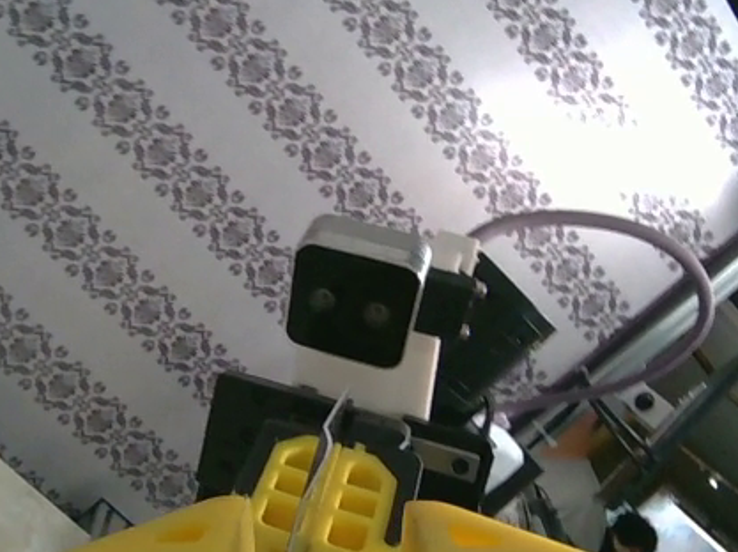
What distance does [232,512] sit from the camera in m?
0.085

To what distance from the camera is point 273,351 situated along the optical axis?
81.1cm

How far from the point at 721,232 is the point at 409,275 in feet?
2.593

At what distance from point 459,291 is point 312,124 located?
567 millimetres

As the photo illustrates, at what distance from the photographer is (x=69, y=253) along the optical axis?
29.20 inches

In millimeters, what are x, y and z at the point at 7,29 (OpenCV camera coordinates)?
(-367, -251, 681)

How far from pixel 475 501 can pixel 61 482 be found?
2.283ft

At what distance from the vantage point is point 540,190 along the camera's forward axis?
2.722ft

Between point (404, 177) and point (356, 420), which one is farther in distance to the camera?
point (404, 177)

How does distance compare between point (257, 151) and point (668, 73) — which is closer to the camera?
point (257, 151)

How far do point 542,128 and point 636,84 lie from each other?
12.1cm

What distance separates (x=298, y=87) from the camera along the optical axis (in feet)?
2.460

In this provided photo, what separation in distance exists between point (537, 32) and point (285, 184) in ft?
1.070

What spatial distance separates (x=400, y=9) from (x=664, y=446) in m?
0.561

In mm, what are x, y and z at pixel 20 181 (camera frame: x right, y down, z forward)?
(-371, -101, 715)

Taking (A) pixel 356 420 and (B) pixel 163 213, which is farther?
(B) pixel 163 213

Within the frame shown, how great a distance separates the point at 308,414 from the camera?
0.239 m

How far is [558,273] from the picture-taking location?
838mm

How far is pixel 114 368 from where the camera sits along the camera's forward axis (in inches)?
30.68

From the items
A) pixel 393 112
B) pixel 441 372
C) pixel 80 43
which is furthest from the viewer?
pixel 393 112

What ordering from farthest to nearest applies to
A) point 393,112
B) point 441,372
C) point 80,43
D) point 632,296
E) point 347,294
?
1. point 632,296
2. point 393,112
3. point 80,43
4. point 441,372
5. point 347,294

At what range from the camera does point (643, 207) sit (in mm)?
858

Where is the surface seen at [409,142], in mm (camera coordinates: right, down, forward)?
(45, -150, 787)
